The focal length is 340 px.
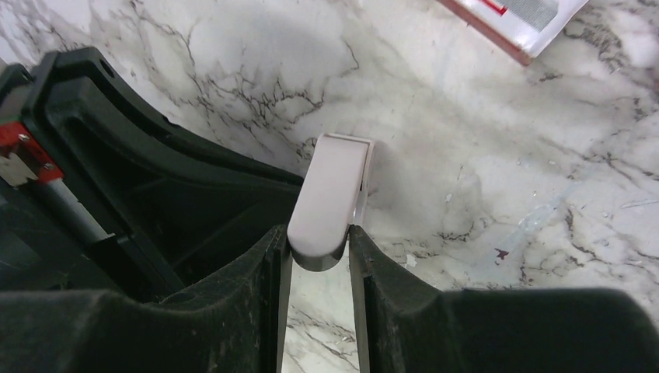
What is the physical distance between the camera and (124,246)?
0.120m

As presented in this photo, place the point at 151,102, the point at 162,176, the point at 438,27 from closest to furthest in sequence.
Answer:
the point at 162,176 → the point at 438,27 → the point at 151,102

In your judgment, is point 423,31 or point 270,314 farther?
point 423,31

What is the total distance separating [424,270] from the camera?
0.188 metres

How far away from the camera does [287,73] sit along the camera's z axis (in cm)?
18.4

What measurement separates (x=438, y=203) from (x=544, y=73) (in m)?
0.073

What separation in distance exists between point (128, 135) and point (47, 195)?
29mm

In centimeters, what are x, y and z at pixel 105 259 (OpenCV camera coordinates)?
(-8.2, 2.6, 12.0)

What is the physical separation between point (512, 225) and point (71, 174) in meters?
0.178

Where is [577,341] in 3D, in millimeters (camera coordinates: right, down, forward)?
(23, 14, 31)

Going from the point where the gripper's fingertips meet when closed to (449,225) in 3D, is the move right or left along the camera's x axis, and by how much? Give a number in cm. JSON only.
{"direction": "right", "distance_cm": 6.6}

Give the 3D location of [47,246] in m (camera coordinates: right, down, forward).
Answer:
(-0.091, 0.019, 0.107)

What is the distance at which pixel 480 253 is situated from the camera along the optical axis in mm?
172

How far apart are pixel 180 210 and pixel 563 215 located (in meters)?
0.169

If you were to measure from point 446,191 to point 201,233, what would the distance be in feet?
0.391

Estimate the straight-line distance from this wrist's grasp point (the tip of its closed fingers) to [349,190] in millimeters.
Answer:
25

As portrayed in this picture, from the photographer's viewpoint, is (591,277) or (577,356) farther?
(591,277)

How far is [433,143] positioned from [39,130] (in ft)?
0.489

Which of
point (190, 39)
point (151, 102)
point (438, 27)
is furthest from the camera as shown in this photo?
point (151, 102)

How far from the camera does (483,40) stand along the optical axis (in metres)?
0.142

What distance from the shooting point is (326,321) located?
230 mm

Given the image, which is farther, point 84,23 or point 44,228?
point 84,23

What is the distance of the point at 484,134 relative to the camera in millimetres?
154

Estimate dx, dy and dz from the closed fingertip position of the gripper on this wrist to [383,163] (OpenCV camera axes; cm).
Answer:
(3.3, -3.2, 2.8)

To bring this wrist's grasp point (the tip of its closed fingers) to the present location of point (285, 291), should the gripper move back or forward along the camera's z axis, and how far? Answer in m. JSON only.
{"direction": "back", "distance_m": 0.026}

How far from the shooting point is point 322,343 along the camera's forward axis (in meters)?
0.238

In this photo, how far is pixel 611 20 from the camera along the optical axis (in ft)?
0.407
